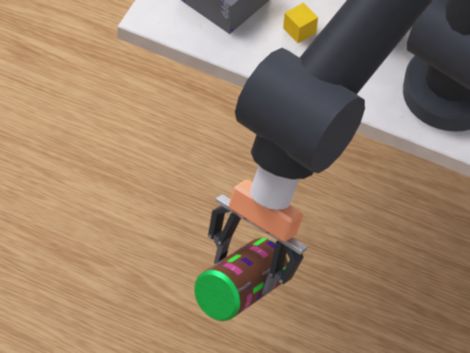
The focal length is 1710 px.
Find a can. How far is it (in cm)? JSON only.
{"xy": [236, 280], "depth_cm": 204.8}
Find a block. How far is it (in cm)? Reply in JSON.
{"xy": [300, 22], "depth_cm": 242.2}
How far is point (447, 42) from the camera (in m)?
2.263
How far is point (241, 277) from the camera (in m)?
2.057
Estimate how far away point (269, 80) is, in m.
1.945
